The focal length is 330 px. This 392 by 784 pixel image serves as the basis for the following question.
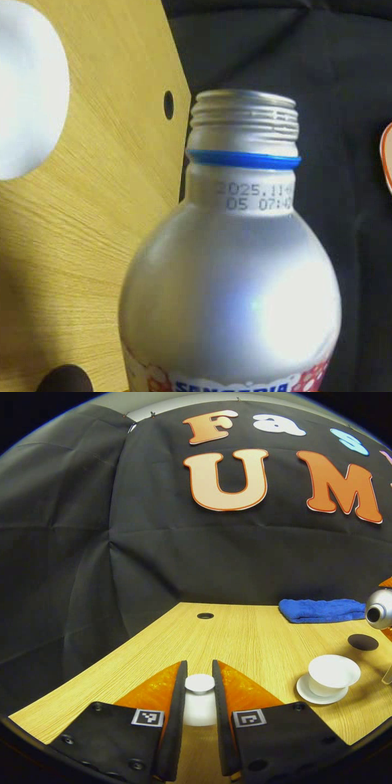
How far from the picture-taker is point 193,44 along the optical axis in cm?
60.1

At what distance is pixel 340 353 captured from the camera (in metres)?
0.36

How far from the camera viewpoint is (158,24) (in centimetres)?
45.8

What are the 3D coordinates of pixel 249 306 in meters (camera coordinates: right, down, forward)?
(0.012, 0.028, 0.067)

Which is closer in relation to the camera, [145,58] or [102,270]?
[102,270]

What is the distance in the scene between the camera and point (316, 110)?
1.724ft

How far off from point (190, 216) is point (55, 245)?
7.41 inches

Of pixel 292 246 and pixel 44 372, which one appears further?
pixel 44 372

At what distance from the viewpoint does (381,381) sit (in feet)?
1.04

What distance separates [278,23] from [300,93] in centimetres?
20.9

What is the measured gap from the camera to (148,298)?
7.5 cm

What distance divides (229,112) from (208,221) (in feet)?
0.10

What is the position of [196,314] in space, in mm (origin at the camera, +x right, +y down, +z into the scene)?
(0, 30, 68)

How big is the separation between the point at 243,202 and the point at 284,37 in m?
0.64

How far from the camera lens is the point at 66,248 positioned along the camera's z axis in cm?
24.4

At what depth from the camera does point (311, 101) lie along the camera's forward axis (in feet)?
1.74

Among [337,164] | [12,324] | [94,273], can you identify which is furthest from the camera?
[337,164]

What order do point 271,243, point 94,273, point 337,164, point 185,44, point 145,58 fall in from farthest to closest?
1. point 185,44
2. point 337,164
3. point 145,58
4. point 94,273
5. point 271,243

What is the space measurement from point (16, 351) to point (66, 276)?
85 mm

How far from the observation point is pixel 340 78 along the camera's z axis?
516mm

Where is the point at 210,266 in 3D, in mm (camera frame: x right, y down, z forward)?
(3, 18, 72)

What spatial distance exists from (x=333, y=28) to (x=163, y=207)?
0.56 metres

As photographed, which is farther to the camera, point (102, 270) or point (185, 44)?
point (185, 44)
